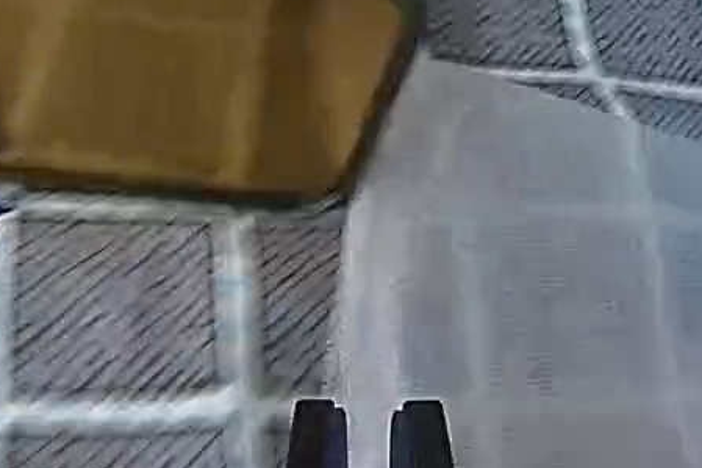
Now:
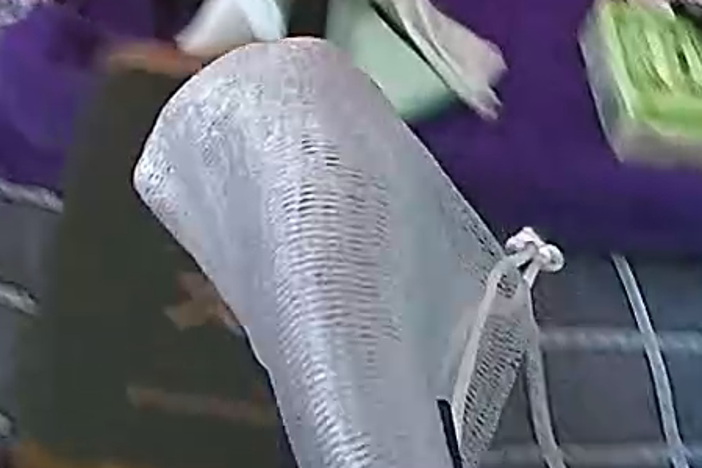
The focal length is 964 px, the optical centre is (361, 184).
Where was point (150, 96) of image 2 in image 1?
out of view
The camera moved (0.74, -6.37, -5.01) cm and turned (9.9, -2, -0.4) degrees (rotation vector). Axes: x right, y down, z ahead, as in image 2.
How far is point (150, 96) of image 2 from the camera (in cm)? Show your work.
In image 1: out of view, so can't triangulate
Depth ≈ 23.7 cm
